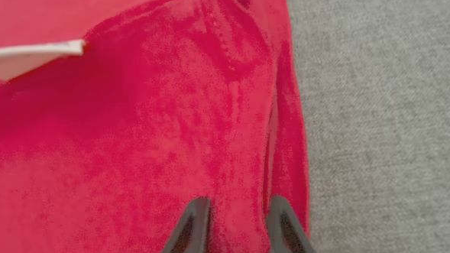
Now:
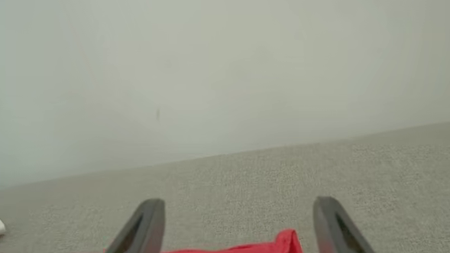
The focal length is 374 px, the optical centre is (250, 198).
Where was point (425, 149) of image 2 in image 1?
out of view
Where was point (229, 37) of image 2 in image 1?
out of view
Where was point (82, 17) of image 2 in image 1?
out of view
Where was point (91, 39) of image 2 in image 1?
out of view
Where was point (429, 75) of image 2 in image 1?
out of view
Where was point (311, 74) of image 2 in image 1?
out of view
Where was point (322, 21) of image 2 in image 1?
out of view
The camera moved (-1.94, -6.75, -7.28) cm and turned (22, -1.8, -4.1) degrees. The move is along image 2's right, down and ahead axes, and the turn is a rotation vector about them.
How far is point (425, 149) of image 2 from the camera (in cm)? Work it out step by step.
Match in image 1: out of view, so can't triangulate
Estimated depth ≈ 35.6 cm
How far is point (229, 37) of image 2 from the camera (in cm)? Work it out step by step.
Match in image 1: out of view, so can't triangulate
Estimated depth ≈ 48.1 cm
